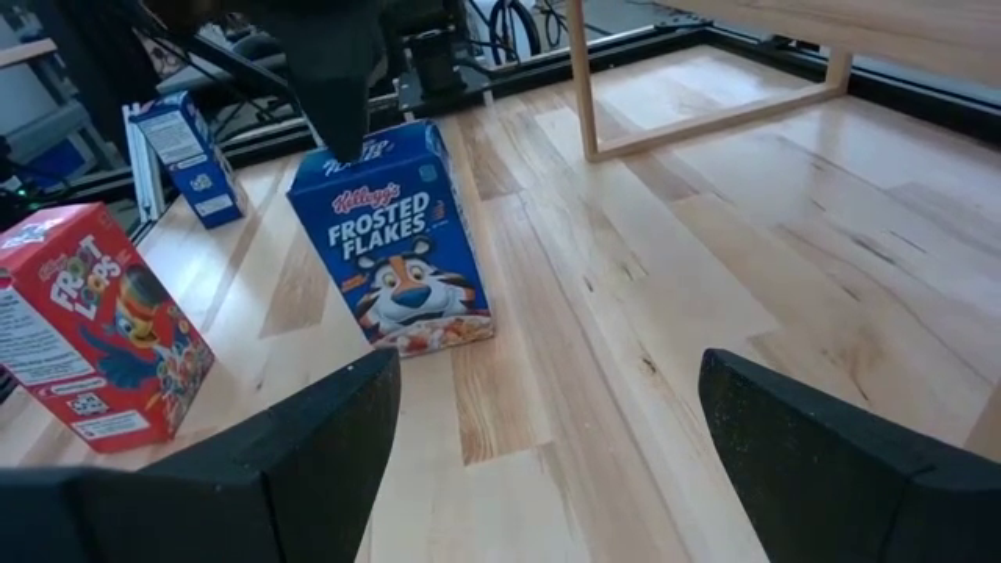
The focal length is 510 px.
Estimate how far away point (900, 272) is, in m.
0.274
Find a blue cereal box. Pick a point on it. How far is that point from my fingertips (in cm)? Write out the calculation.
Where the fingertips would meet: pixel (556, 371), depth ≈ 10.9 cm
Blue cereal box: pixel (168, 119), depth ≈ 47.7 cm
Forward = object depth - fingertip depth = 47.7 - 10.9 = 36.8 cm
Right of the fingertips ≈ -33.1 cm
Down from the fingertips ≈ -17.5 cm
Total distance = √(forward² + right² + down²) = √(36.8² + (-33.1)² + (-17.5)²) = 52.5 cm
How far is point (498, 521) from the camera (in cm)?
20.8
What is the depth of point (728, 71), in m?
0.597
